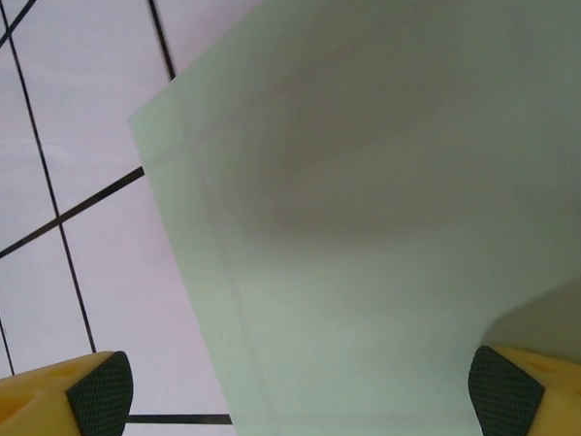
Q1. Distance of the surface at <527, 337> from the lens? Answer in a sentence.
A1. The estimated depth of the surface at <527, 337> from the camera is 0.086 m.

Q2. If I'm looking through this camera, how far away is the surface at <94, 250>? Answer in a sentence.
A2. Seen from the camera, the surface at <94, 250> lies at a depth of 0.175 m.

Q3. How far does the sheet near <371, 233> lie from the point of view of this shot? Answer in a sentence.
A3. The z-distance from the camera to the sheet near <371, 233> is 0.104 m.

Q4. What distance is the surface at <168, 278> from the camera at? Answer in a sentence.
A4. The z-distance from the camera to the surface at <168, 278> is 0.150 m.

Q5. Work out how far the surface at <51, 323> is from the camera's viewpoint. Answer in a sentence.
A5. The surface at <51, 323> has a depth from the camera of 0.204 m.

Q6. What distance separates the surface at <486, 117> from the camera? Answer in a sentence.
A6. The camera's distance to the surface at <486, 117> comes out to 0.087 m.

